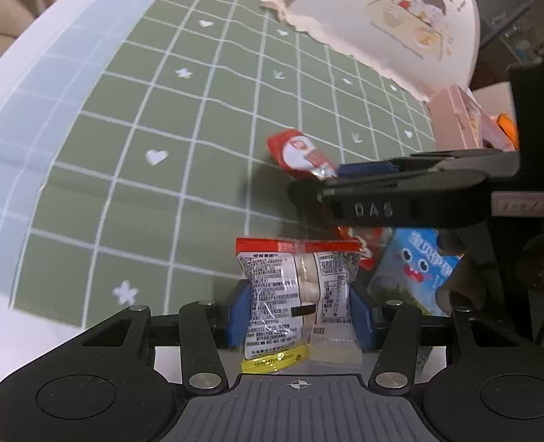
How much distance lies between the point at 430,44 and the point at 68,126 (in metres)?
0.538

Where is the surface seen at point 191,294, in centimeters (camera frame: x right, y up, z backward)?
(-4.9, -4.5, -18.6)

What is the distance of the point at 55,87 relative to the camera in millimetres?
195

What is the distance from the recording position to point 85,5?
239 mm

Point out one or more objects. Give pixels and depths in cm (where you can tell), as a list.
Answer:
- paper bag (394, 14): 40.0 cm
- green checked mat (127, 169): 20.0 cm
- clear packet (297, 292)
- blue packet (415, 272): 26.1 cm

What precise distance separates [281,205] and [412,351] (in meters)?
0.184

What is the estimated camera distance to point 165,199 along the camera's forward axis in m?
0.204

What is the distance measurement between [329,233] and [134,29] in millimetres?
275

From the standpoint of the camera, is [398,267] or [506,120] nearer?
[398,267]

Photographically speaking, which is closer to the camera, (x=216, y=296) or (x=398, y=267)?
(x=216, y=296)

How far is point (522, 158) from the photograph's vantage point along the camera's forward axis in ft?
0.344

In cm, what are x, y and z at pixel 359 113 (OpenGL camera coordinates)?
(10.4, 13.0, -35.6)

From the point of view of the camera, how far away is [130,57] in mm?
239

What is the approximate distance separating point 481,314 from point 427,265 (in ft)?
0.683

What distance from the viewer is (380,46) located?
16.85 inches

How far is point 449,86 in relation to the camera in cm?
47.5

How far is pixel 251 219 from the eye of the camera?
0.748 feet

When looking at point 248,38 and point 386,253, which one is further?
point 248,38
